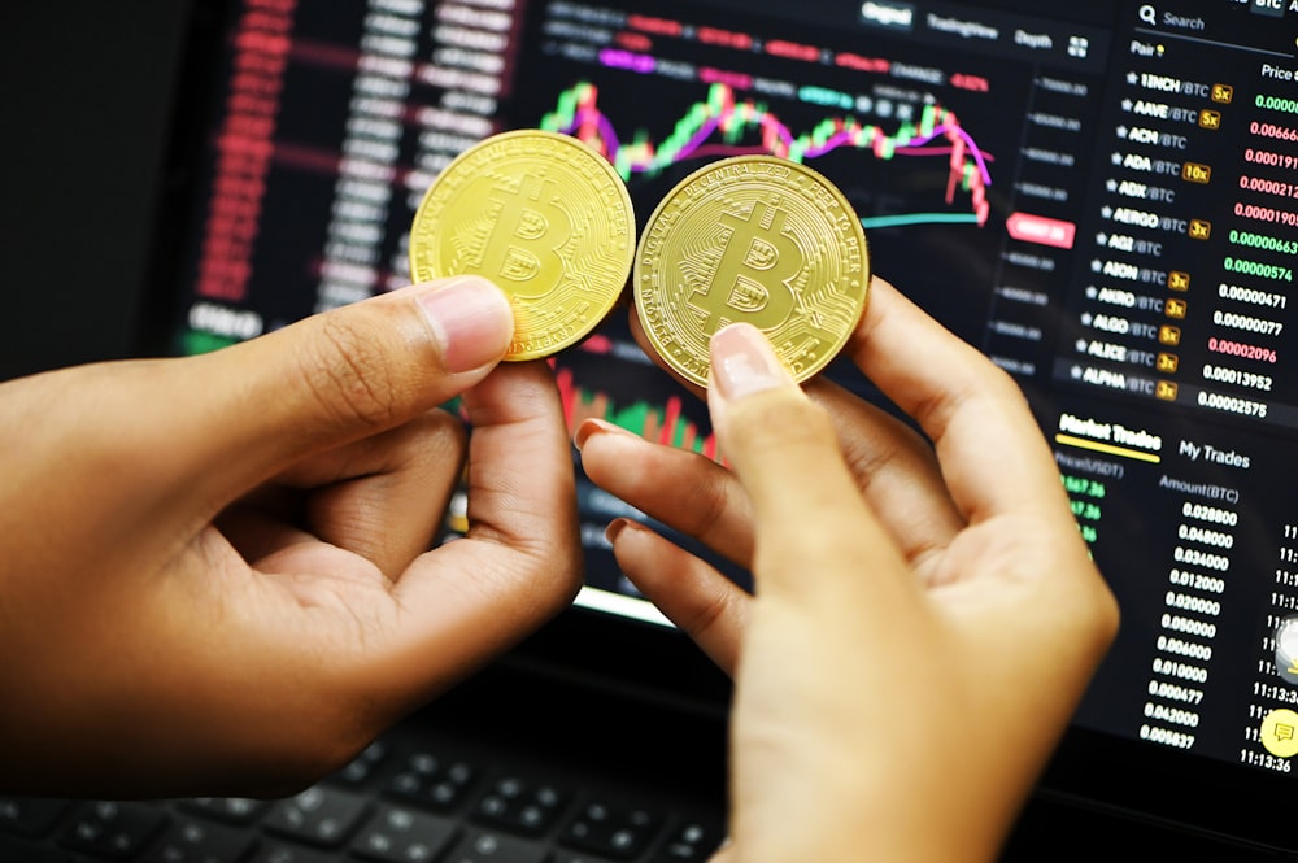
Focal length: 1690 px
The photo places the gold bitcoin coin at pixel (750, 265) at a depth of 11 inches.
The gold bitcoin coin at pixel (750, 265) lies at a distance from the keyboard key at pixel (317, 816) of about 5 inches.
The depth of the keyboard key at pixel (317, 816) is 12 inches.
